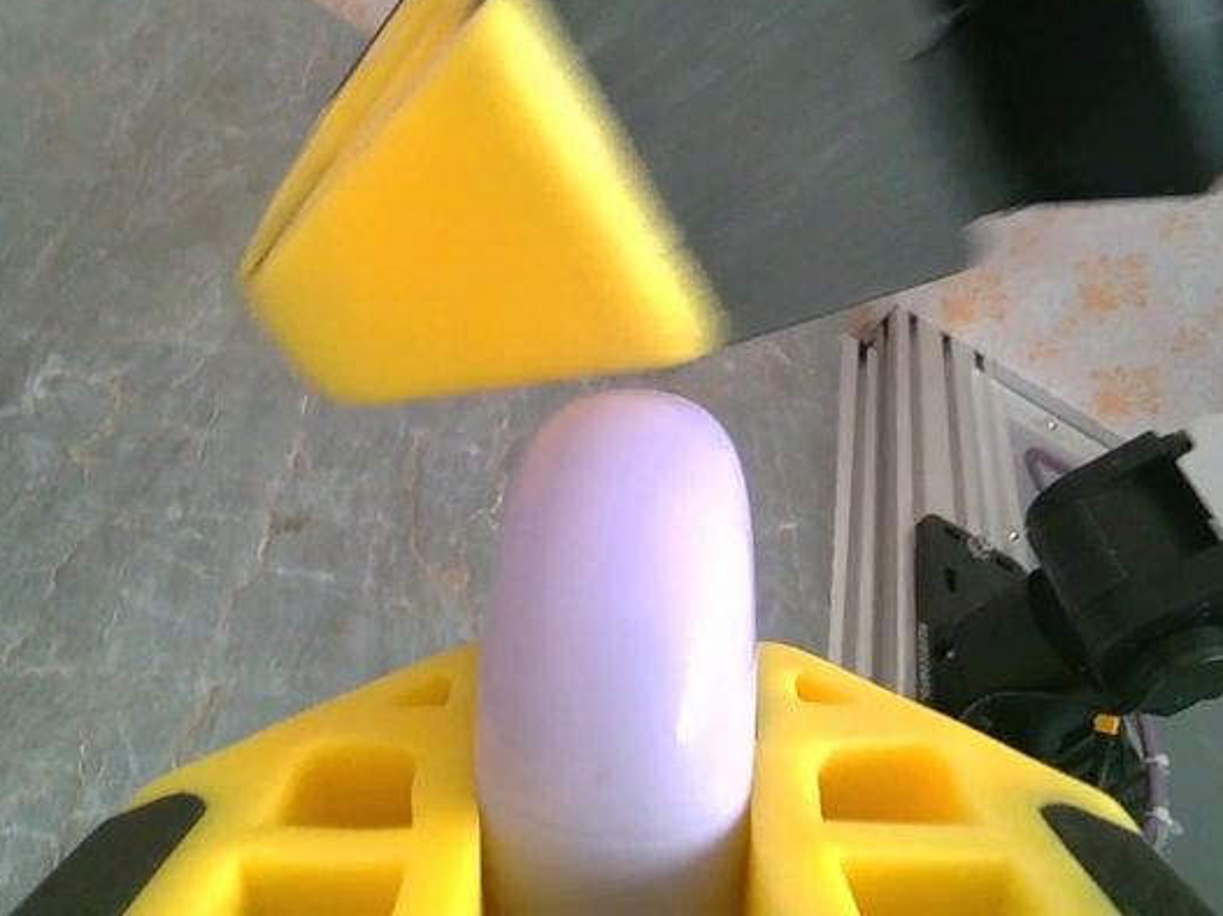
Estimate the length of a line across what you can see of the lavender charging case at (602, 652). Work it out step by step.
Actual span ≈ 2.0 cm
Edge pixels: (482, 652), (756, 652)
Span in the image = 756 − 482 = 274 px
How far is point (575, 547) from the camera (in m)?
0.065
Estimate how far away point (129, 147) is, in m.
0.424
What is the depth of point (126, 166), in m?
0.415
